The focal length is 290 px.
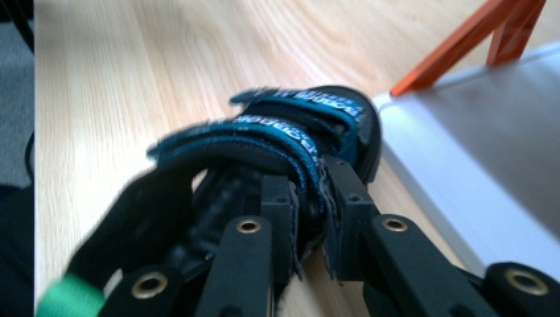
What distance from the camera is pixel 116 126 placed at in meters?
0.198

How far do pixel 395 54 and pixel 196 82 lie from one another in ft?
0.602

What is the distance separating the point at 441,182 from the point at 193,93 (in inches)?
7.31

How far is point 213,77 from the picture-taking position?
0.232 m

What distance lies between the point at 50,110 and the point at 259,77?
153mm

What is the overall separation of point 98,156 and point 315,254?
14.8cm

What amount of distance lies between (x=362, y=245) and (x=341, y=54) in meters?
0.225

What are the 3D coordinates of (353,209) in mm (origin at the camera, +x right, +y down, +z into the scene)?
(19, 13, 74)

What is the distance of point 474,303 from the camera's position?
0.046 meters

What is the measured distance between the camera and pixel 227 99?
0.719 ft

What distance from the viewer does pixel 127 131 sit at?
195mm

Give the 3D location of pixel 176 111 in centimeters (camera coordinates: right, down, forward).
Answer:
(-7.5, -3.4, 20.9)

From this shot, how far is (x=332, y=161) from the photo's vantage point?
0.320 ft

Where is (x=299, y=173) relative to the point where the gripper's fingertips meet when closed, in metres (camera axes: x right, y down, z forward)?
(-0.002, -0.002, -0.019)

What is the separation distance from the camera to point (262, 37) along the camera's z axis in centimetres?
26.7

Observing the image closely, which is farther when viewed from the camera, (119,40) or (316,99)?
(119,40)

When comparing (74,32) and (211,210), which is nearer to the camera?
(211,210)

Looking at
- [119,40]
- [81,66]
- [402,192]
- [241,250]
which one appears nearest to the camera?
[241,250]

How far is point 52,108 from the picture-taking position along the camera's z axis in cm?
20.1

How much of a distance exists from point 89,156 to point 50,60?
10.9 cm

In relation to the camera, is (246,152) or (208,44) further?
(208,44)

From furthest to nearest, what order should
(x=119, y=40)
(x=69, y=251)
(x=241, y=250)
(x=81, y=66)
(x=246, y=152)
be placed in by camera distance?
(x=119, y=40)
(x=81, y=66)
(x=69, y=251)
(x=246, y=152)
(x=241, y=250)

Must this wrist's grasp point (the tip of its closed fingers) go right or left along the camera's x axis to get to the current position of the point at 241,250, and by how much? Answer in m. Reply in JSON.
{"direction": "left", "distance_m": 0.017}

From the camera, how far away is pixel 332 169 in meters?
0.092

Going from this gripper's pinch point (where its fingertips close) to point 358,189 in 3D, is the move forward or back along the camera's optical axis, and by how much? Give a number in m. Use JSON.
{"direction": "back", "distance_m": 0.033}

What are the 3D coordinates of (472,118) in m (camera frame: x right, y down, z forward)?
(0.146, -0.030, 0.217)

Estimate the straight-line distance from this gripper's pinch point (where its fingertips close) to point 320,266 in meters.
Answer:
0.069
